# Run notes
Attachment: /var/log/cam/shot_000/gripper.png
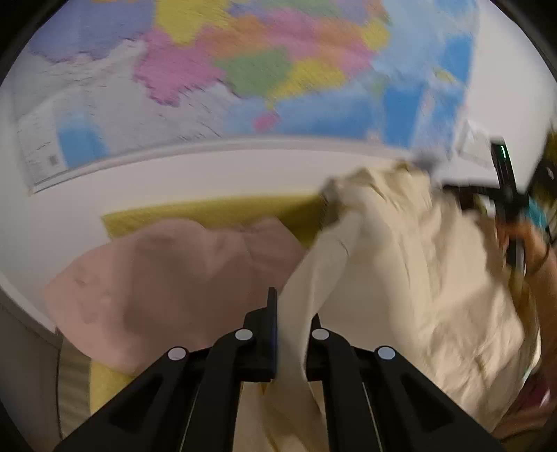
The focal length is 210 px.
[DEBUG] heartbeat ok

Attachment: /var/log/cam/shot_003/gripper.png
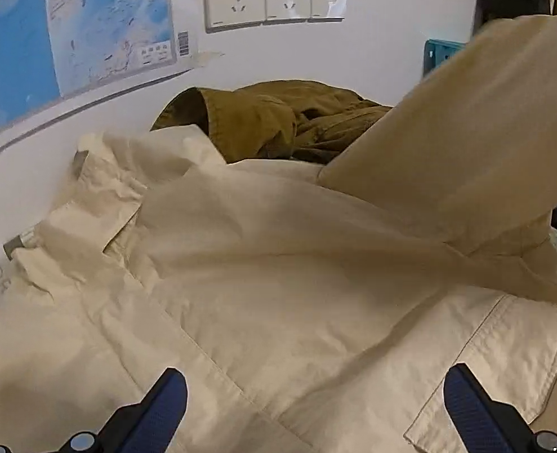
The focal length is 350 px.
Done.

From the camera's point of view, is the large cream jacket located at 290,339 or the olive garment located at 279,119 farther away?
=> the olive garment
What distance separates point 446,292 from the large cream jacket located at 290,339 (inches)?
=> 4.5 inches
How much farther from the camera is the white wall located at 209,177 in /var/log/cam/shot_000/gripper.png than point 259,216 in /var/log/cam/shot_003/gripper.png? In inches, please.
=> 2.8 inches
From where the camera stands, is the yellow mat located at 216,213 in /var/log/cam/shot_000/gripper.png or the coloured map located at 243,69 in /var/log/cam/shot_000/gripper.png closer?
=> the coloured map
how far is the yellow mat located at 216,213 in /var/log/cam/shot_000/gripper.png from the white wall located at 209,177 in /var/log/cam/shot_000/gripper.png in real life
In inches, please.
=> 2.3 inches
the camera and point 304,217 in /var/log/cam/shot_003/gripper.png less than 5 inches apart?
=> nope
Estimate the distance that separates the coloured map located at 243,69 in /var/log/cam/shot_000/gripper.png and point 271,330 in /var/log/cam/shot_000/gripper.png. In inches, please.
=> 11.1 inches
